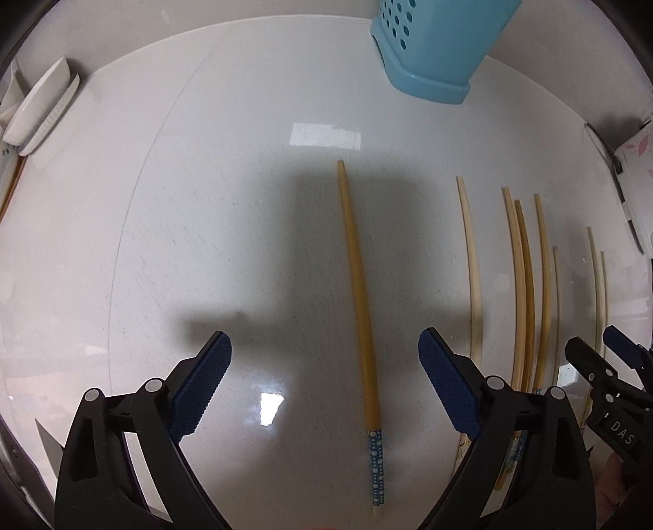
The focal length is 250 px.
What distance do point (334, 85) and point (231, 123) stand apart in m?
0.086

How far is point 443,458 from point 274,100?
0.268 m

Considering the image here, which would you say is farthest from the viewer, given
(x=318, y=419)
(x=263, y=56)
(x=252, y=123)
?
(x=263, y=56)

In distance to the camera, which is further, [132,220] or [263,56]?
[263,56]

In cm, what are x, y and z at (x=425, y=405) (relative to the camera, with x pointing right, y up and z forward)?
(5.5, -7.5, 11.5)

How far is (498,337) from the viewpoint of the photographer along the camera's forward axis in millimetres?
124

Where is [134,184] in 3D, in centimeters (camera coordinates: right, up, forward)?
(-13.6, 6.1, 13.5)

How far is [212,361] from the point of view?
0.087 m

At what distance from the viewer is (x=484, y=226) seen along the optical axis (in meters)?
0.139

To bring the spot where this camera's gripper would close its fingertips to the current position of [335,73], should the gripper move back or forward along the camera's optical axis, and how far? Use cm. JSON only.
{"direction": "forward", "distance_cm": 3.3}

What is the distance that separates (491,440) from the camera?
1.62 inches

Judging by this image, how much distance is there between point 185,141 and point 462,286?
207 mm

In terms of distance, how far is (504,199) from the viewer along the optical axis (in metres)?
0.146

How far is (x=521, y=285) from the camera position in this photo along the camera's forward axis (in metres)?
0.132

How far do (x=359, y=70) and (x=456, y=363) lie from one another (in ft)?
0.738

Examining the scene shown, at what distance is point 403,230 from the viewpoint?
135 mm

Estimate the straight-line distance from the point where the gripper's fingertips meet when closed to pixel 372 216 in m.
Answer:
0.069

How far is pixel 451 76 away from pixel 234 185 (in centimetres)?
18.8

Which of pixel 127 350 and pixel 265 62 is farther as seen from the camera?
pixel 265 62

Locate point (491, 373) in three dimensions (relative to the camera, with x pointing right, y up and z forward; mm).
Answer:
(103, -64, 120)

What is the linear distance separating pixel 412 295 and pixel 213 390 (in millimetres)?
106

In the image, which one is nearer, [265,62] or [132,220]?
[132,220]

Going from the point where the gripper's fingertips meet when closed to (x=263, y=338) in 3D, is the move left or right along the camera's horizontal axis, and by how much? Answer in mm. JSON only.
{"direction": "left", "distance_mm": 30}

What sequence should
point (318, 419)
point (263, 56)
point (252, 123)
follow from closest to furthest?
1. point (318, 419)
2. point (252, 123)
3. point (263, 56)

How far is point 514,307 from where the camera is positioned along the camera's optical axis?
0.424 ft

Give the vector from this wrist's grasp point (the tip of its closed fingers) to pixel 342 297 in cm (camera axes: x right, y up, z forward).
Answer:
(0.9, 2.1, -0.5)

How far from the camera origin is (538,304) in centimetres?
13.0
